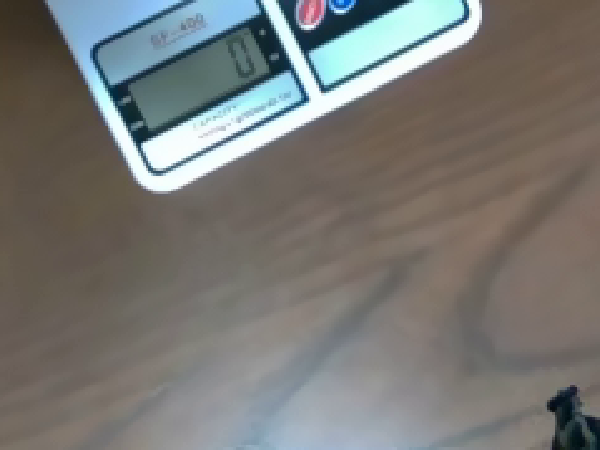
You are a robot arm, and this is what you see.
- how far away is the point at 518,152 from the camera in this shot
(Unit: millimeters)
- 342 mm
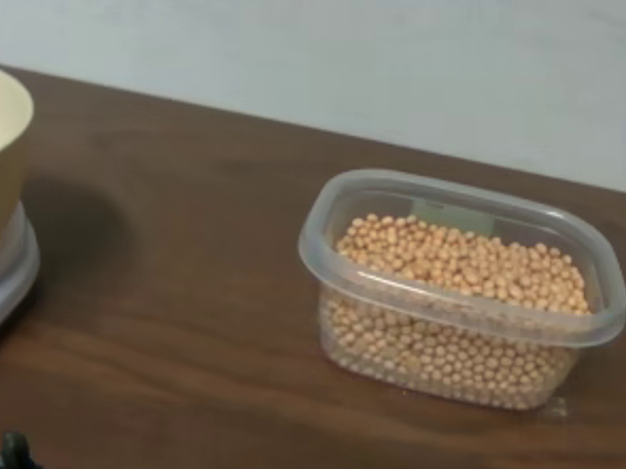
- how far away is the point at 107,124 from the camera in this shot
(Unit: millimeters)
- 573 mm
